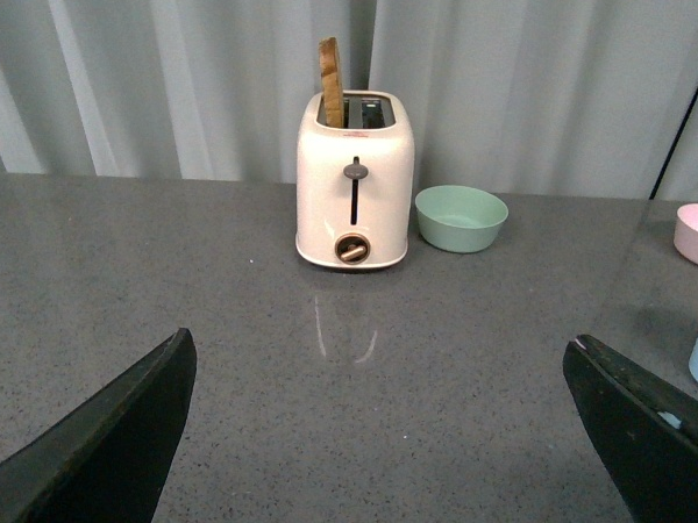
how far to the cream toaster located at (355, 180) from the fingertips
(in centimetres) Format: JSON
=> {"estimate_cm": 37.7}
